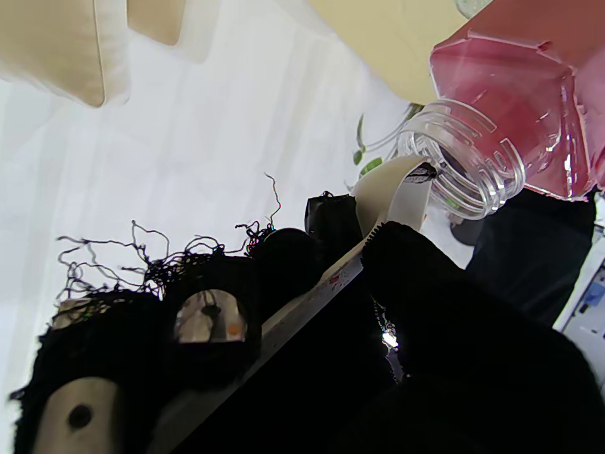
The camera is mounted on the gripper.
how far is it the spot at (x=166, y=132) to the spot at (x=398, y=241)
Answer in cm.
Straight line: 43cm.
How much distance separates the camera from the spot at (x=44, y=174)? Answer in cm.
Approximately 35cm.
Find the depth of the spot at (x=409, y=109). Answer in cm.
Roughly 93cm.
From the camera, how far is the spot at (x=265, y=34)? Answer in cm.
Its depth is about 53cm.
